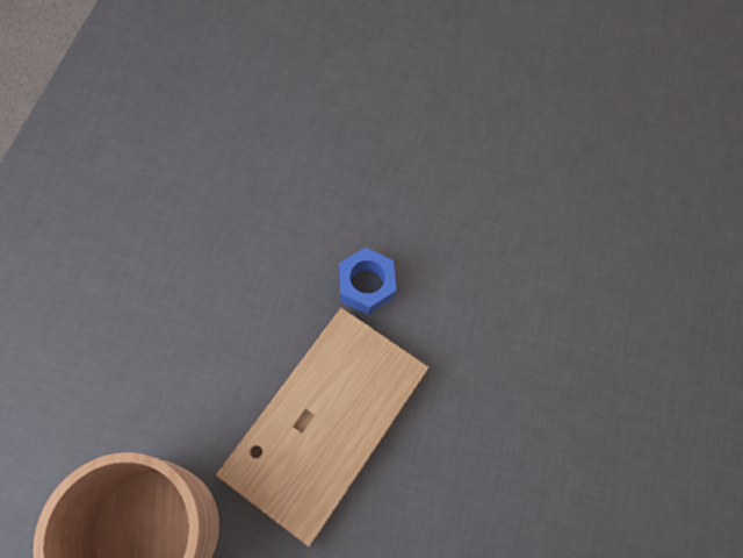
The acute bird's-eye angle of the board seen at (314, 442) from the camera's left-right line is 55 degrees.
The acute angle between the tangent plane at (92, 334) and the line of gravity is 90 degrees.
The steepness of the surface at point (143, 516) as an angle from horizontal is 0 degrees.
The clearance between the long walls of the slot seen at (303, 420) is 0.007 m.
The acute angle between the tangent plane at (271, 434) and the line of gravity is 90 degrees.
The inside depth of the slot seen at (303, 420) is 0.005 m.
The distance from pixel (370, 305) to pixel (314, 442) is 0.082 m.
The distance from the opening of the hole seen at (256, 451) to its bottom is 0.010 m.
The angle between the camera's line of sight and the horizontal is 70 degrees.
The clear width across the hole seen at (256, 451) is 0.007 m.
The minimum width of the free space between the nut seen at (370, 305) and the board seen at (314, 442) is 0.006 m.
